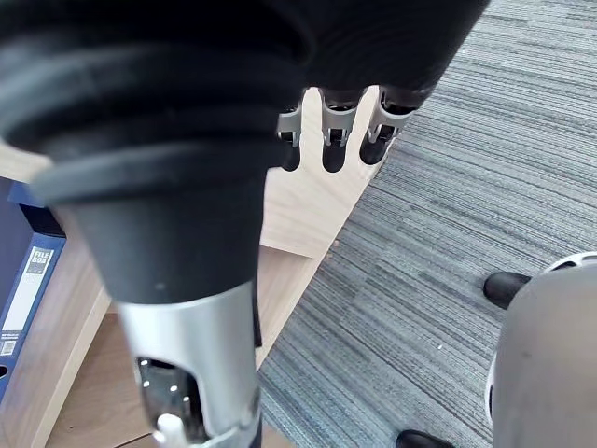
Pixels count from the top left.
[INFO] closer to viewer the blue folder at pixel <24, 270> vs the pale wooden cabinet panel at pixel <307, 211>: the blue folder
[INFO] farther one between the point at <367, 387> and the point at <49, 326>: the point at <367, 387>
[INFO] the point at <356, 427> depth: 590mm
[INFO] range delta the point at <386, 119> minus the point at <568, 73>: -362mm
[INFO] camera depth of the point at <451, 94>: 613mm
